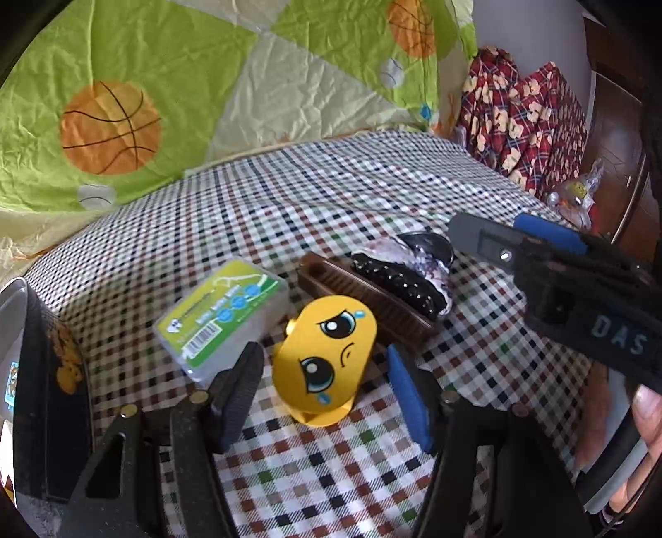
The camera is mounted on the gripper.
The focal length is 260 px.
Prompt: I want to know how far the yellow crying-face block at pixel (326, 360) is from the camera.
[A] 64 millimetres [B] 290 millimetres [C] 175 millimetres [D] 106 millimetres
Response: [D] 106 millimetres

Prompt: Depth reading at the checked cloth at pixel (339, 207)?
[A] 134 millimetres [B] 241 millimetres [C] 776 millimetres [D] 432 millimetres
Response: [B] 241 millimetres

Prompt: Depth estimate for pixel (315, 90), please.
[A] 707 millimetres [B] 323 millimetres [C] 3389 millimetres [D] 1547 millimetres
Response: [B] 323 millimetres

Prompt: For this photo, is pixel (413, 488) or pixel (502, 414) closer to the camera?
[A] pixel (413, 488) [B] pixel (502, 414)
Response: [B] pixel (502, 414)

